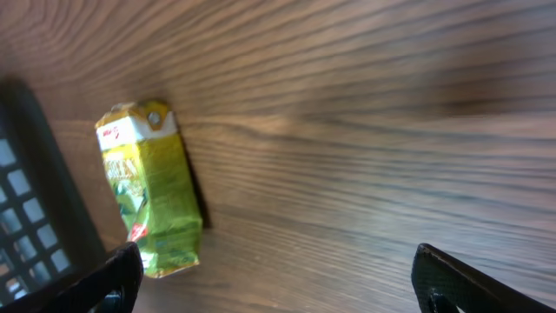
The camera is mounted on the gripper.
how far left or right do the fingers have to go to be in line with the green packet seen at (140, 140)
92 mm left
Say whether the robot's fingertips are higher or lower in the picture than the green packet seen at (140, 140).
lower
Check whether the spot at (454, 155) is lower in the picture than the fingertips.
no
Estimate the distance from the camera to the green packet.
approx. 190 mm
